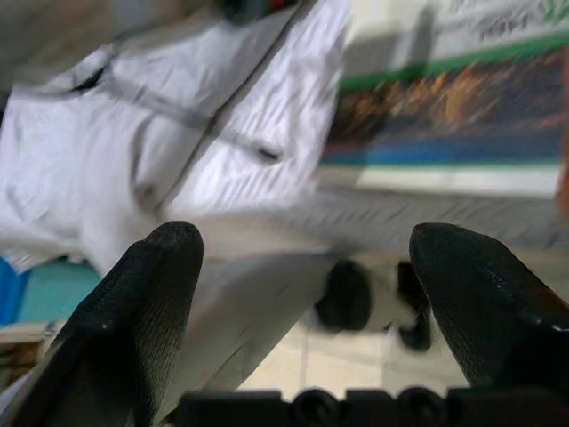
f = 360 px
I need the depth offset of the surface at (380, 60) relative to the surface at (548, 65), please. In cm, please. No need to be exact.
Answer:
8 cm
Compute the depth of the surface at (390, 234) in camera coordinates. In cm, please. No need to be exact.
Answer:
42 cm
Estimate the true distance between the calendar seen at (444, 106) and the surface at (380, 60). In cm, please. No need to be exact.
Answer:
7 cm
Please compare the surface at (395, 201) and the calendar seen at (444, 106) and say which is nearer to the camera.
Answer:
The calendar seen at (444, 106)
The surface at (454, 239) vs the surface at (344, 86), which is nearer the lens?
Answer:
The surface at (454, 239)
How far is the surface at (412, 92) from where the picture was taken? In cm, please. No need to be exact.
Answer:
27 cm
Could you tell me how far apart the surface at (412, 92) and the surface at (548, 65) really are? In cm, please. No need to be exact.
Answer:
8 cm
